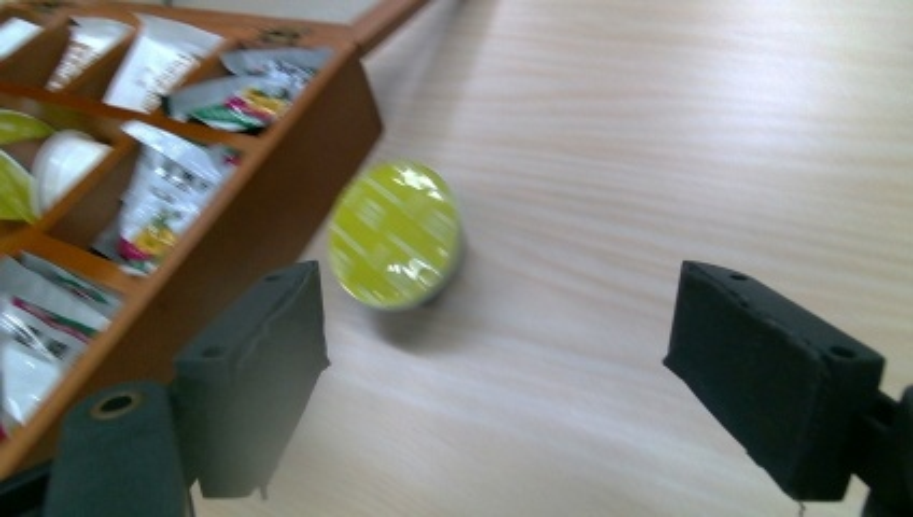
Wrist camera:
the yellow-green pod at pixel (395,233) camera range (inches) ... 6.7
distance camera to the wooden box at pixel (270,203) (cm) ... 18.1
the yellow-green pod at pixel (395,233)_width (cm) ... 5.0
